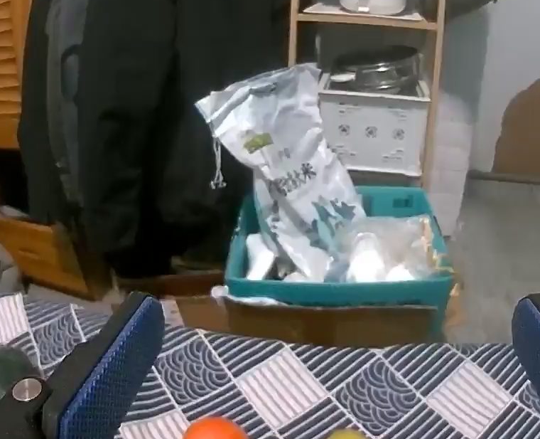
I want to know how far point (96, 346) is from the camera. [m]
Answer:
0.088 m.
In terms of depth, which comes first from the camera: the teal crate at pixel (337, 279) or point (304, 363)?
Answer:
Point (304, 363).
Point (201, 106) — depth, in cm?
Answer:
64.1 cm.
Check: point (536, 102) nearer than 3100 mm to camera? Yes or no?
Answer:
Yes.
